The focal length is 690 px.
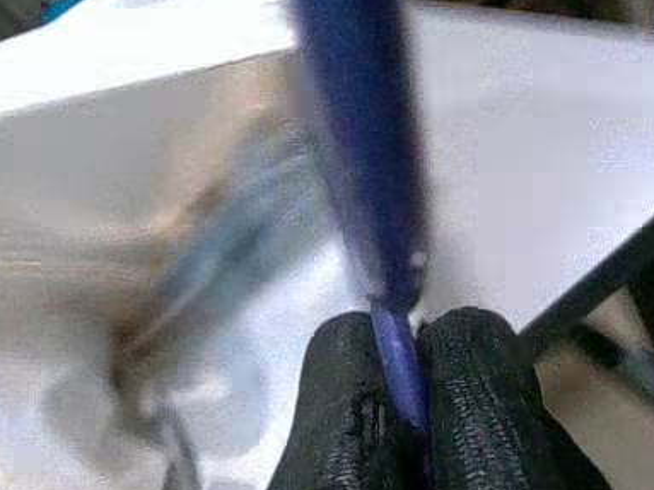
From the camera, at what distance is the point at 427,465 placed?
0.067m

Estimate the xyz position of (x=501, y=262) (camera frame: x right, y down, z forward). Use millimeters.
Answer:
(66, 7, 257)

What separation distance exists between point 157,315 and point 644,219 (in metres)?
0.216

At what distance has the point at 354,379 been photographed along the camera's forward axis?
0.072 m

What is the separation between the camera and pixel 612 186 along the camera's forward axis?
256mm

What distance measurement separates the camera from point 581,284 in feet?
0.768

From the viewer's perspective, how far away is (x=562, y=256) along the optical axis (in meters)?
0.244

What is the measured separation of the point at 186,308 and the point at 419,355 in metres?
0.256

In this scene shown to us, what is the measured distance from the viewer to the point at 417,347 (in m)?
0.080

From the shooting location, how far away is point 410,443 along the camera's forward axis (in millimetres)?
68

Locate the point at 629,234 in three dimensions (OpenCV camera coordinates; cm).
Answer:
(10.6, -0.4, 23.5)

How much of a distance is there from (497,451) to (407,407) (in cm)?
1.2

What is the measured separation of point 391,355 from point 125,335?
27.3cm

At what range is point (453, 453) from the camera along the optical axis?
0.207 feet

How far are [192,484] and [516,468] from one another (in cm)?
22.0

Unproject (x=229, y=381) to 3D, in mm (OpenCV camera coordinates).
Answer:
(-40, 57, 287)

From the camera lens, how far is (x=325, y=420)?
0.221 ft
